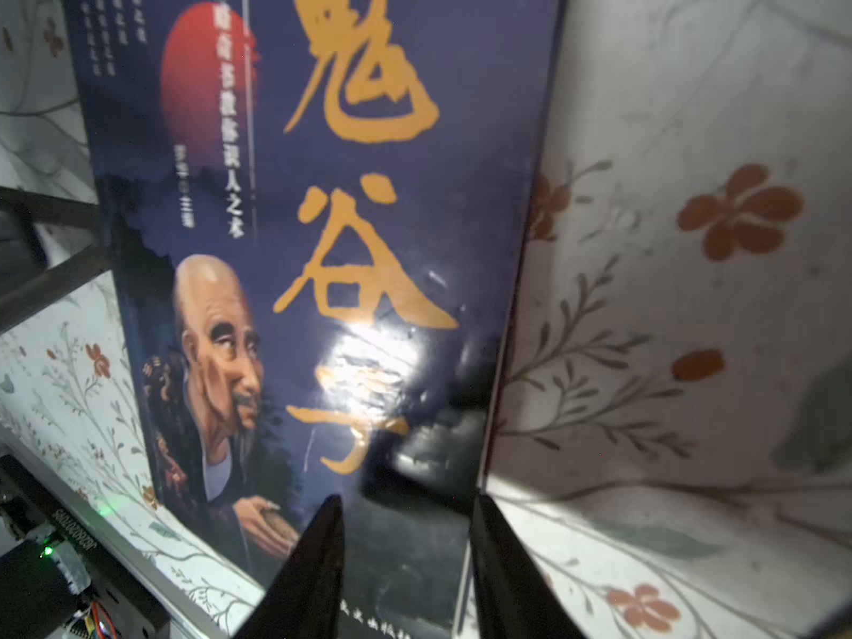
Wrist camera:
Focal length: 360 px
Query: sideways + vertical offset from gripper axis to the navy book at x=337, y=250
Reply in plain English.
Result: You'd move 0.019 metres left and 0.062 metres up.
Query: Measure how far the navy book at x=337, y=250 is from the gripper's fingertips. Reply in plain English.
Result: It measures 0.068 metres.
